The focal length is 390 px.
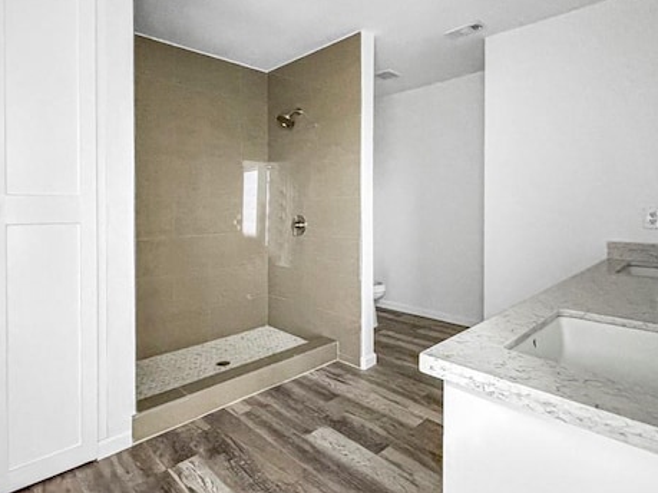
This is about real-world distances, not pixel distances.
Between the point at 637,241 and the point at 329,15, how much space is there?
2.26 metres

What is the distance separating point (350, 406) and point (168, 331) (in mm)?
1513

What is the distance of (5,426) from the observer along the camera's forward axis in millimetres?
1452

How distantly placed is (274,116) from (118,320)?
7.34 ft

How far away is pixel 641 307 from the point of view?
1.15m

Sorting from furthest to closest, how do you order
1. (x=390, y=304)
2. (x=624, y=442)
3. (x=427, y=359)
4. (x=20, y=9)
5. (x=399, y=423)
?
(x=390, y=304)
(x=399, y=423)
(x=20, y=9)
(x=427, y=359)
(x=624, y=442)

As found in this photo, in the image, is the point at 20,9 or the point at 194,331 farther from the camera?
the point at 194,331

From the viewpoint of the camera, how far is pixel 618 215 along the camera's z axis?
7.56 feet

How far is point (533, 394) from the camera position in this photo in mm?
628

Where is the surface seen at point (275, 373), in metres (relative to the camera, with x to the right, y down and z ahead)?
(-0.34, 0.80, 2.44)

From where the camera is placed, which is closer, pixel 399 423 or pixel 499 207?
pixel 399 423

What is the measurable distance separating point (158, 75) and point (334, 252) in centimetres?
182

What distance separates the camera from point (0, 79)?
4.61 ft

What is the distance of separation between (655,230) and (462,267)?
1.72 m

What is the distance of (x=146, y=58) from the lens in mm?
2690

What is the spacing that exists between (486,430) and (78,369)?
5.40ft

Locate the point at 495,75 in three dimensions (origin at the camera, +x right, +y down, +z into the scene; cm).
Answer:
(115, -119, 273)

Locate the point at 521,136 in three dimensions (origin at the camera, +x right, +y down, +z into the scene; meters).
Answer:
(1.28, -0.73, 2.63)

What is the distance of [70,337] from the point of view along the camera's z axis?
1609mm

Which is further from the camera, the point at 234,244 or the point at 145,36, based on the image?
the point at 234,244

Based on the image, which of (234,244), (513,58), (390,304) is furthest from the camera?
(390,304)

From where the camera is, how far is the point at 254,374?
7.61 ft

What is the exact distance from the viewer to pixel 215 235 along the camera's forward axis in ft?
10.3
